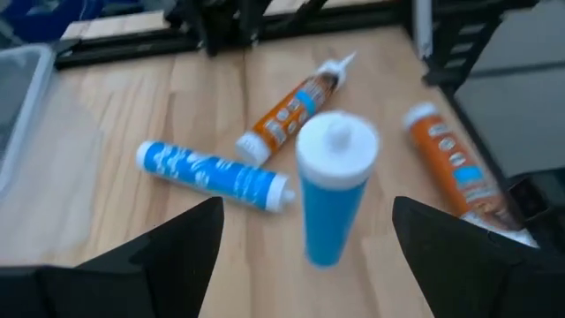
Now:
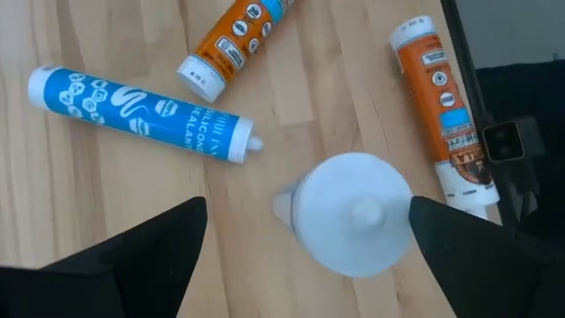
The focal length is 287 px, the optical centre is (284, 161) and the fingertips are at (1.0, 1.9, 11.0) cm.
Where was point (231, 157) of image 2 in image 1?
[268, 204]
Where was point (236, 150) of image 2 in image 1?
[272, 197]
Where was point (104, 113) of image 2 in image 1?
[179, 169]
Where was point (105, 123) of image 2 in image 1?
[178, 177]
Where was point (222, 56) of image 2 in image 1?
[269, 132]
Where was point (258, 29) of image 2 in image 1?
[295, 117]
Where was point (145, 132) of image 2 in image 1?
[205, 182]
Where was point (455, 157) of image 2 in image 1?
[476, 209]
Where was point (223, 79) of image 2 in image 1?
[269, 148]
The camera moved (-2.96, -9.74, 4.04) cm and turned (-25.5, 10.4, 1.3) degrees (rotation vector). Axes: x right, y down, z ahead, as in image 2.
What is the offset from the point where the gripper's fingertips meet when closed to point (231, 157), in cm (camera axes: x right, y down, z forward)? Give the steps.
Match in image 1: (268, 204)
Lens distortion: small
Corrected for the turn = (268, 204) rotated by (25.5, -10.4, -1.3) degrees = (212, 73)
Shift in y = 73 - 157 = -84 px
Pixels from centre = 73 - 161 = -88 px
Depth = (focal length * move down - pixels from centre * move ahead) / shift = (287 * (-9.74) - (-88) * 4.04) / (-84) = (-2795.38 - (-355.52)) / (-84) = -2439.86 / (-84) = 29.0 cm
Right of the camera = (x - centre x) * depth / focal length = (231 - 284) * 29.0 / 287 = -5.4 cm
Down from the camera = (y - centre y) * depth / focal length = (157 - 161) * 29.0 / 287 = -0.4 cm
From the fingertips = (right, down, depth) - fingertips = (-5.4, -0.4, 29.0) - (1.0, 1.9, 11.0) = (-6.4, -2.3, 18.0) cm
Would closing now pinch that exact spot? no
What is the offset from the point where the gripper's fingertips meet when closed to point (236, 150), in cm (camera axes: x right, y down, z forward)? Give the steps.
Match in image 1: (272, 197)
Lens distortion: small
Corrected for the turn = (272, 197) rotated by (25.5, -10.4, -1.3) degrees = (215, 66)
Shift in y = 66 - 150 = -84 px
Pixels from centre = 66 - 161 = -95 px
Depth = (focal length * move down - pixels from centre * move ahead) / shift = (287 * (-9.74) - (-95) * 4.04) / (-84) = (-2795.38 - (-383.8)) / (-84) = -2411.58 / (-84) = 28.7 cm
Right of the camera = (x - centre x) * depth / focal length = (236 - 284) * 28.7 / 287 = -4.8 cm
Down from the camera = (y - centre y) * depth / focal length = (150 - 161) * 28.7 / 287 = -1.1 cm
From the fingertips = (right, down, depth) - fingertips = (-4.8, -1.1, 28.7) - (1.0, 1.9, 11.0) = (-5.8, -3.0, 17.7) cm
Would closing now pinch that exact spot? no
